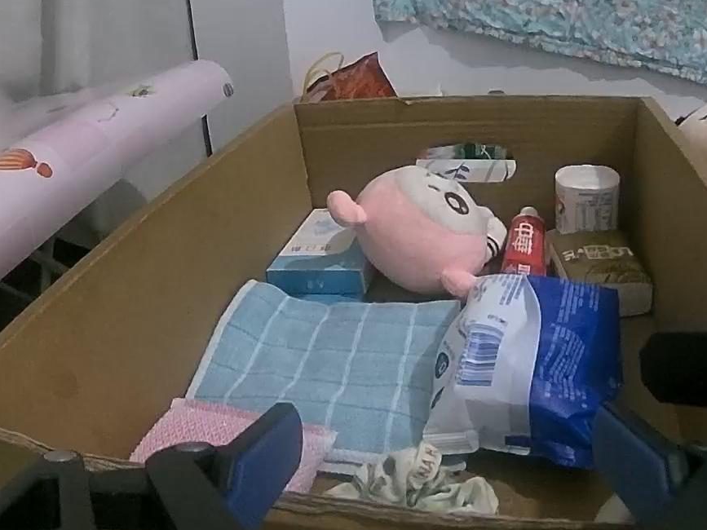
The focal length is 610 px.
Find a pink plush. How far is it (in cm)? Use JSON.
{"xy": [421, 231], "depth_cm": 36.6}
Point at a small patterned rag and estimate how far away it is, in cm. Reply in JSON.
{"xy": [190, 421], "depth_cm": 25.9}
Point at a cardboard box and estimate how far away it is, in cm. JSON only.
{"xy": [81, 374], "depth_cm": 21.7}
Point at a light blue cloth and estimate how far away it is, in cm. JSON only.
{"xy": [353, 367], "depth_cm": 32.0}
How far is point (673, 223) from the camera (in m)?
0.32
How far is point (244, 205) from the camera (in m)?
0.37
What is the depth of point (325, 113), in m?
0.45
